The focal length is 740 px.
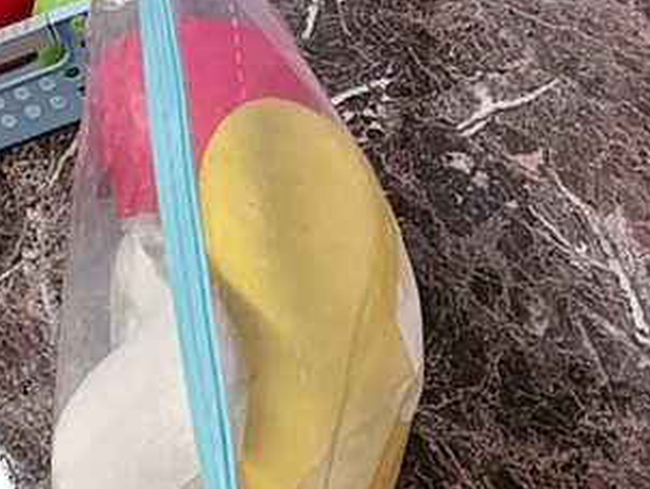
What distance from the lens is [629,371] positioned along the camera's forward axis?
0.959 ft

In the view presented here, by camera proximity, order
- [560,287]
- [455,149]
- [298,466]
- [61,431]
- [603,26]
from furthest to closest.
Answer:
[603,26]
[455,149]
[560,287]
[61,431]
[298,466]

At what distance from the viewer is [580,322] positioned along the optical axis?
0.307 m

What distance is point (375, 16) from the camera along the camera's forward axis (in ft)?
1.382

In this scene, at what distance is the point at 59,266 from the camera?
0.342 m

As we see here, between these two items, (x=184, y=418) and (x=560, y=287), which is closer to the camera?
(x=184, y=418)

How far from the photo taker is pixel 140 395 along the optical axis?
0.165 metres

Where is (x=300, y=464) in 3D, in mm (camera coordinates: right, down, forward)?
(-4, 42, 137)

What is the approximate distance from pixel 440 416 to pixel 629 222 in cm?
13.3

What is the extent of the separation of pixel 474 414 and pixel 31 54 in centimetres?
26.6

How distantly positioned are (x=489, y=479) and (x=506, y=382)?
1.64 inches

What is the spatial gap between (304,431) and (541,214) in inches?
9.03

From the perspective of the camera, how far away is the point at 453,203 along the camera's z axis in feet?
1.130

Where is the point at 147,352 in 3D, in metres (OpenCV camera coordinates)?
(-0.043, 0.026, 0.173)

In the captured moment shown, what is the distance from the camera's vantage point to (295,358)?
146 mm

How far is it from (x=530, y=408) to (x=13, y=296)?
0.245m

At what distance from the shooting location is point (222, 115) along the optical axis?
0.169m

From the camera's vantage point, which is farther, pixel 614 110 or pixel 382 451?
pixel 614 110

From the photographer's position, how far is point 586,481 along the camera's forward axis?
0.269 meters

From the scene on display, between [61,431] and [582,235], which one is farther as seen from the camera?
[582,235]

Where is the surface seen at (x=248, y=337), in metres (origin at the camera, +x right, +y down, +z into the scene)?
(-0.015, 0.018, 0.146)

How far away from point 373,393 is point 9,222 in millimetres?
277

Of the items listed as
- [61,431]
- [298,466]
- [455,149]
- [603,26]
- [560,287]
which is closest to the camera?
[298,466]
